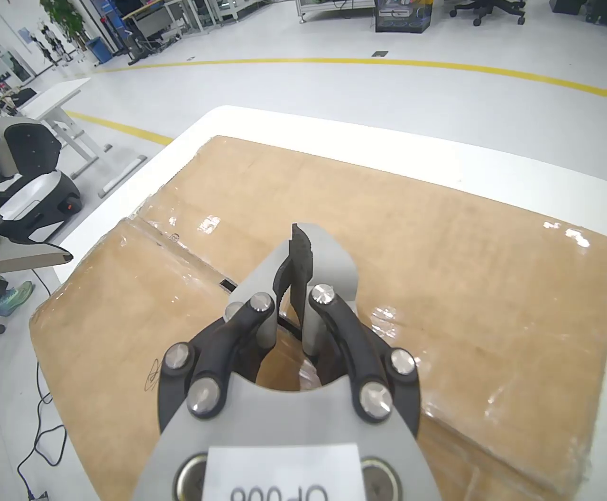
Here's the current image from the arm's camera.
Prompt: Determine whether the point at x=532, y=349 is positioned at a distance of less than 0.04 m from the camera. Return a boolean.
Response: false

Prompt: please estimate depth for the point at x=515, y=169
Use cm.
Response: 30.3 cm

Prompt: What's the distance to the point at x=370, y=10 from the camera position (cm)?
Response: 243.6 cm

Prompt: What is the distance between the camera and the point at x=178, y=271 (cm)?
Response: 15.3 cm

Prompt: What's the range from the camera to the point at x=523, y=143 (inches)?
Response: 41.0 in

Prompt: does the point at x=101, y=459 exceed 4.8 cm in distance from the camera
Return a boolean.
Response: true

